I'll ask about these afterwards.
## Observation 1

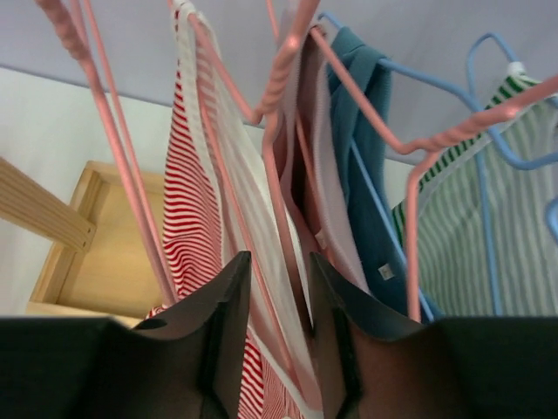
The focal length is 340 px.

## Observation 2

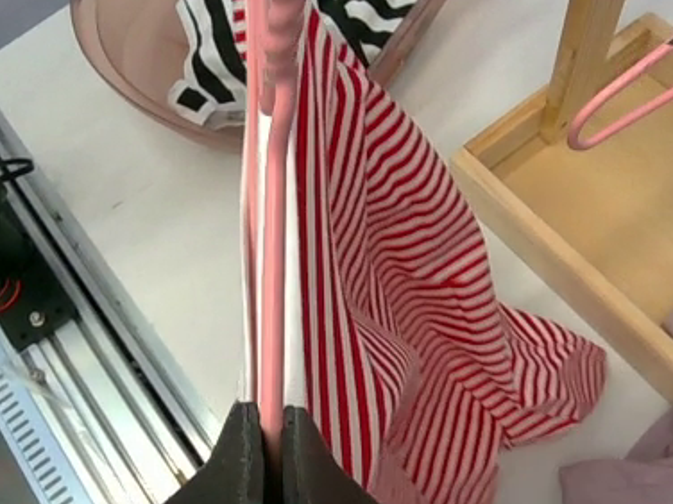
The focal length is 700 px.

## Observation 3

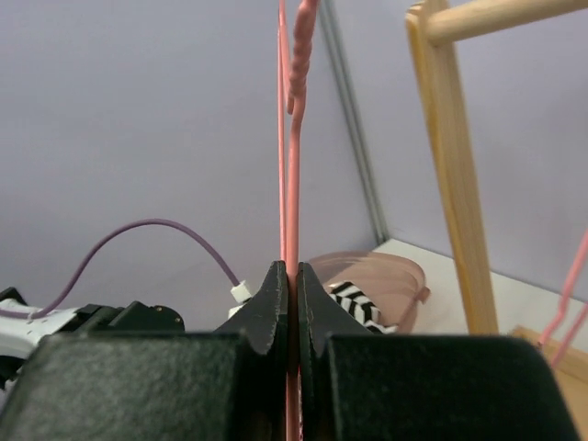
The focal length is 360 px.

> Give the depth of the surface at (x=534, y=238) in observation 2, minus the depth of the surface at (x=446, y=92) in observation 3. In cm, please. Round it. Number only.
23
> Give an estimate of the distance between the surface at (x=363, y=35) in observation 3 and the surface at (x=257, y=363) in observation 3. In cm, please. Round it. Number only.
91
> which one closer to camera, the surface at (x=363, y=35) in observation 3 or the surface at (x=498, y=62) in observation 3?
surface at (x=498, y=62) in observation 3
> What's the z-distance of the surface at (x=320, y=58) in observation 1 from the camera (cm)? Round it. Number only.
20
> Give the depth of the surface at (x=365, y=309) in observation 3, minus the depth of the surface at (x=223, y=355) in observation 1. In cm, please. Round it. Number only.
71
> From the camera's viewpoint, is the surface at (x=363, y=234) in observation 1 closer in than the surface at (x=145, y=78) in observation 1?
yep
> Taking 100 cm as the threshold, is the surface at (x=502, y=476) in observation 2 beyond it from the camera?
nope
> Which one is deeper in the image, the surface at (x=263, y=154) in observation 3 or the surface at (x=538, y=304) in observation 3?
surface at (x=263, y=154) in observation 3
